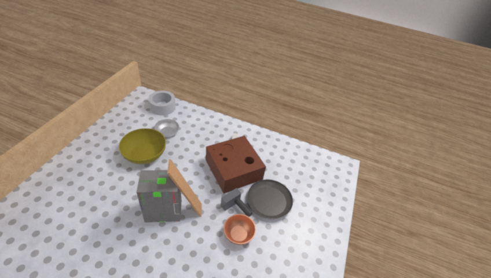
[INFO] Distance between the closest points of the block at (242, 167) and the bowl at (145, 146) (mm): 139
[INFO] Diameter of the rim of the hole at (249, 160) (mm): 33
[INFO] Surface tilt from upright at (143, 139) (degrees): 43
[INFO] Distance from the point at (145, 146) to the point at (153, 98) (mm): 238
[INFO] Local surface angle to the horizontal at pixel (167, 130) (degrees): 0
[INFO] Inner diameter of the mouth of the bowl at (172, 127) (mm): 86
